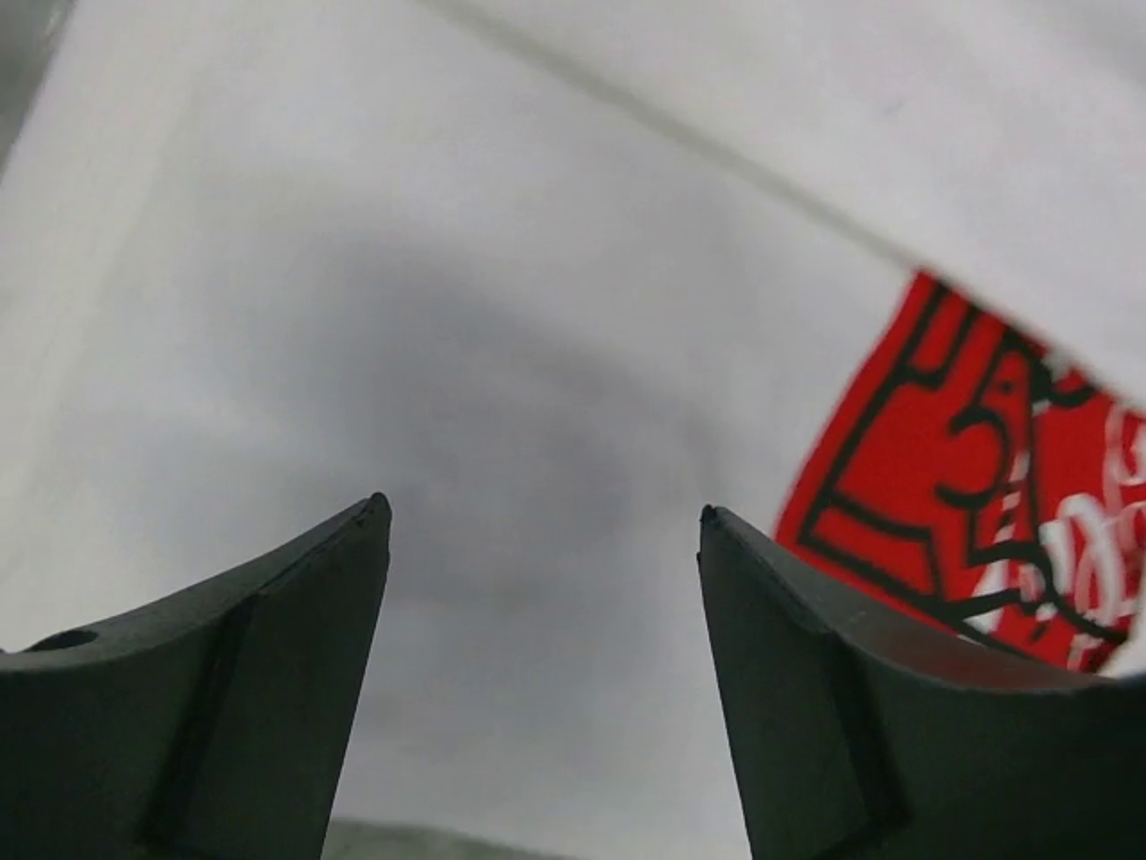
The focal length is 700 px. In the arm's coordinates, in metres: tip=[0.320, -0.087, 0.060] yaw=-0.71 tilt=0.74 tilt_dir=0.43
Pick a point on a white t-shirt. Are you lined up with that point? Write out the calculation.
White t-shirt: pixel (547, 273)
Spot straight below the gripper: (487, 462)
Error right in the image ≈ 0.017 m
Error up in the image ≈ 0.051 m
Image right, in the arm's axes = (cos(yaw), sin(yaw)) = (cos(-0.71), sin(-0.71)) = (0.758, -0.652)
Image up, in the arm's axes = (-sin(yaw), cos(yaw)) = (0.652, 0.758)
Move = error right × image right + error up × image up = 0.017 × (0.758, -0.652) + 0.051 × (0.652, 0.758) = (0.046, 0.028) m
Goal = tip + move = (0.320, -0.087) + (0.046, 0.028) = (0.366, -0.059) m
Length of the move = √(0.046² + 0.028²) = 0.054 m
Lined up (within 0.02 m)? 0.054 ≥ 0.02, so no
